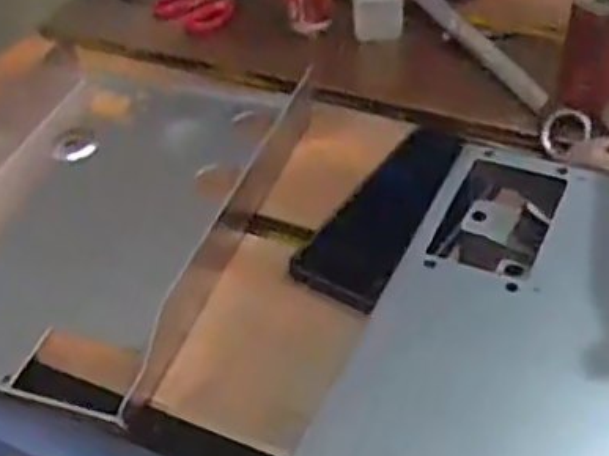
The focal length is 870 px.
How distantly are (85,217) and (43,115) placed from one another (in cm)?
9.4

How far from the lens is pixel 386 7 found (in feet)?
2.437

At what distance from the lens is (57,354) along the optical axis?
0.535 m

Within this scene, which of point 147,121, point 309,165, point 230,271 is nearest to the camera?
point 230,271

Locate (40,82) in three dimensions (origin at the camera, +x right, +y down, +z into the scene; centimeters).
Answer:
(-21.5, -11.8, 71.4)

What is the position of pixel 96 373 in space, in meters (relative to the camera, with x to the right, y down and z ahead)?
(-0.125, 0.088, 0.529)

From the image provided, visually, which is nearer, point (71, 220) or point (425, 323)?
point (425, 323)

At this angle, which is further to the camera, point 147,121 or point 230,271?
point 147,121

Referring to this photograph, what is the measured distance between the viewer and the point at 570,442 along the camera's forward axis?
0.309 meters

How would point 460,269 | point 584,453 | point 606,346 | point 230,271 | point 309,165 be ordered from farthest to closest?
point 309,165 → point 230,271 → point 460,269 → point 606,346 → point 584,453

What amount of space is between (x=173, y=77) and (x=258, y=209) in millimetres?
186

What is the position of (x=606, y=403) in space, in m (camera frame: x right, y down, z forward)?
(0.111, 0.064, 0.318)

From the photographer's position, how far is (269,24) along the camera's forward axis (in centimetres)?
86.0

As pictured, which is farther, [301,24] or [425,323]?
[301,24]

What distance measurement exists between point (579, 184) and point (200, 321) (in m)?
0.244

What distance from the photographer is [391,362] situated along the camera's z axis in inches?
13.24

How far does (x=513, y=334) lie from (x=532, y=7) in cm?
48.8

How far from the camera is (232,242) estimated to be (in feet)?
1.880

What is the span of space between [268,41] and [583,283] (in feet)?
1.860

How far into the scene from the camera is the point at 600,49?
592mm

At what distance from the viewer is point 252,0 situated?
2.769 feet

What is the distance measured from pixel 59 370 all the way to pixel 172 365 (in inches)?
2.86

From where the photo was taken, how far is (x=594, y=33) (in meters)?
0.593
